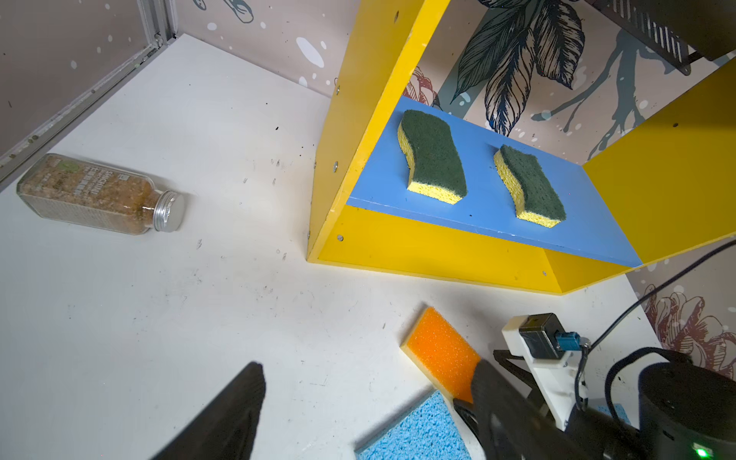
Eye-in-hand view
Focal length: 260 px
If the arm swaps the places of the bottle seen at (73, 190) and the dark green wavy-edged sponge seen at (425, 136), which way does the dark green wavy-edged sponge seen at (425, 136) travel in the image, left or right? left
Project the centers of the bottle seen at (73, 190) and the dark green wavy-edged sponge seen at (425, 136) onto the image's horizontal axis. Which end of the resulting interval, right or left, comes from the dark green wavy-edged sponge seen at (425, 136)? right
